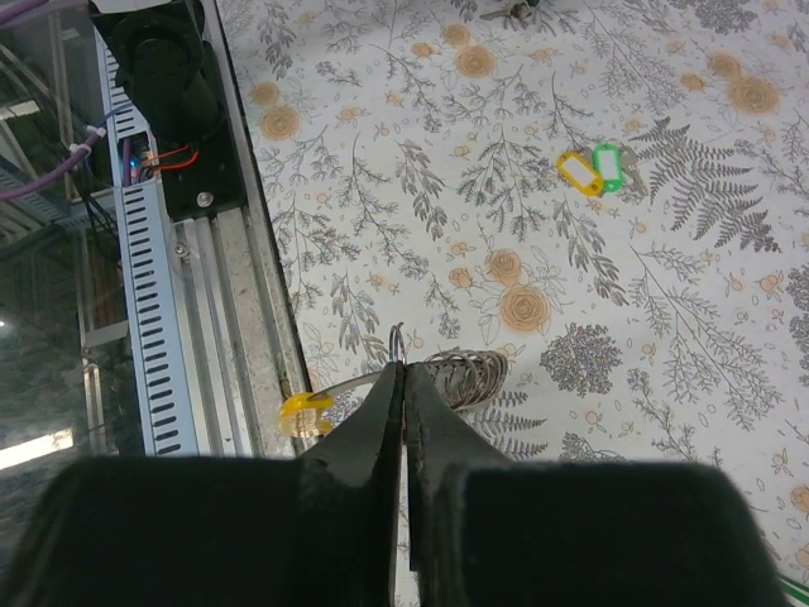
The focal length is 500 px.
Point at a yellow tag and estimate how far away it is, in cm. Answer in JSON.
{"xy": [571, 165], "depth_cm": 44.1}
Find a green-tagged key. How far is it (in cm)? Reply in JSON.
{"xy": [604, 154], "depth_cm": 44.3}
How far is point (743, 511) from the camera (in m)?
0.033
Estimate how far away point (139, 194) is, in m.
0.453
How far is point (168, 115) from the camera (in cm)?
41.5
